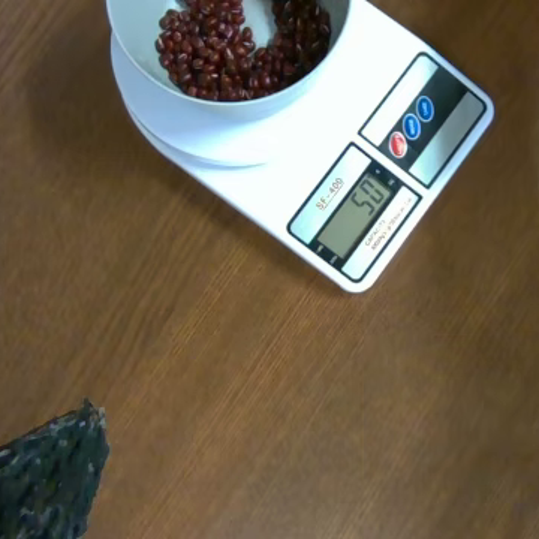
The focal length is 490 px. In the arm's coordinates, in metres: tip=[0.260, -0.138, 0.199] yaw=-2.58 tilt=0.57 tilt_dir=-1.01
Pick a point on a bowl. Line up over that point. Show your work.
Bowl: at (138, 30)
Going straight down, the gripper lands at: (338, 363)
Offset right in the picture: about -0.107 m
Offset up in the picture: about 0.176 m
Picture right, in the arm's axes = (cos(yaw), sin(yaw)) = (cos(-2.58), sin(-2.58)) = (-0.846, -0.533)
Picture up, in the arm's axes = (-sin(yaw), cos(yaw)) = (0.533, -0.846)
Move = offset right * picture right + offset up * picture up = -0.107 * (-0.846, -0.533) + 0.176 * (0.533, -0.846) = (0.184, -0.092) m
New position = tip + move = (0.260, -0.138) + (0.184, -0.092) = (0.444, -0.230) m
Distance to move = sqrt(0.184^2 + (-0.092)^2) = 0.206 m
Lined up already (within 0.02 m)? 0.206 >= 0.02, so no
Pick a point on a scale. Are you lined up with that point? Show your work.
Scale: at (334, 169)
Going straight down, the gripper lands at: (338, 363)
Offset right in the picture: about -0.003 m
Offset up in the picture: about 0.117 m
Picture right, in the arm's axes = (cos(yaw), sin(yaw)) = (cos(-2.58), sin(-2.58)) = (-0.846, -0.533)
Picture up, in the arm's axes = (-sin(yaw), cos(yaw)) = (0.533, -0.846)
Move = offset right * picture right + offset up * picture up = -0.003 * (-0.846, -0.533) + 0.117 * (0.533, -0.846) = (0.065, -0.097) m
New position = tip + move = (0.260, -0.138) + (0.065, -0.097) = (0.325, -0.235) m
Distance to move = sqrt(0.065^2 + (-0.097)^2) = 0.117 m
Lined up (within 0.02 m)? 0.117 >= 0.02, so no
